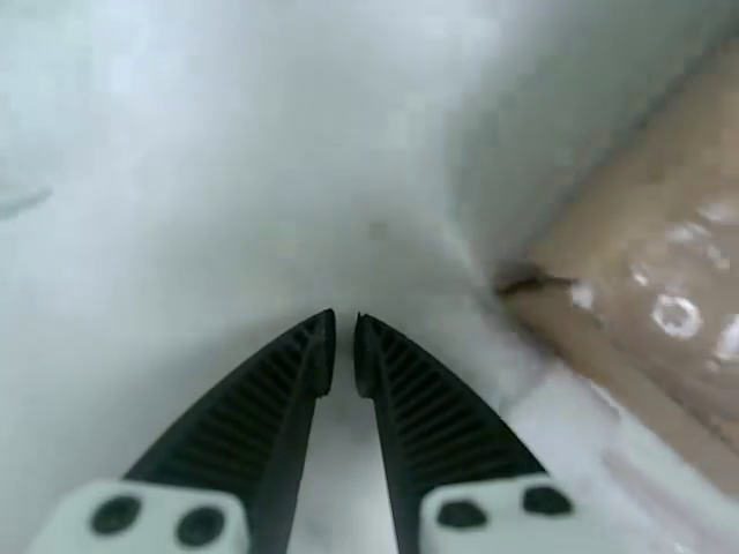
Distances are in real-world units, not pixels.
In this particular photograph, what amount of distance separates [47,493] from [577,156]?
0.17 meters

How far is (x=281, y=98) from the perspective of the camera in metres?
0.14

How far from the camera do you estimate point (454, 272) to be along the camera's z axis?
146 mm

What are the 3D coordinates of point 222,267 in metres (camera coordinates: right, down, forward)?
(-0.043, -0.003, 0.144)

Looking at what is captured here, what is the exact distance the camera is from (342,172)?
14.7 centimetres

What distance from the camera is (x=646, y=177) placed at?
0.393ft

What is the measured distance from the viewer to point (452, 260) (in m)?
0.15

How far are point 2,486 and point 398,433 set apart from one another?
0.12m

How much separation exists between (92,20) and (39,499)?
132 millimetres

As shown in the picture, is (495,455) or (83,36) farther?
(83,36)

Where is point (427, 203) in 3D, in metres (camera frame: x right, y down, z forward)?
(0.014, -0.021, 0.147)

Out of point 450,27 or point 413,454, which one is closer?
point 413,454

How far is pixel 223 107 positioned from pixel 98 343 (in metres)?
0.07

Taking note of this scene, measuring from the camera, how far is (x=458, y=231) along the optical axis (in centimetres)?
14.7

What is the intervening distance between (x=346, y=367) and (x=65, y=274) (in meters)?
0.08

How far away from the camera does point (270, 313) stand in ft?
0.47

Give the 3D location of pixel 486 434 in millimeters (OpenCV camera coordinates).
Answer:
(20, 29, 96)

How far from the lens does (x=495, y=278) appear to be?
14.6 cm

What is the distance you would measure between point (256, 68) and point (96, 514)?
0.12 m

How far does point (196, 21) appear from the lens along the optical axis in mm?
145
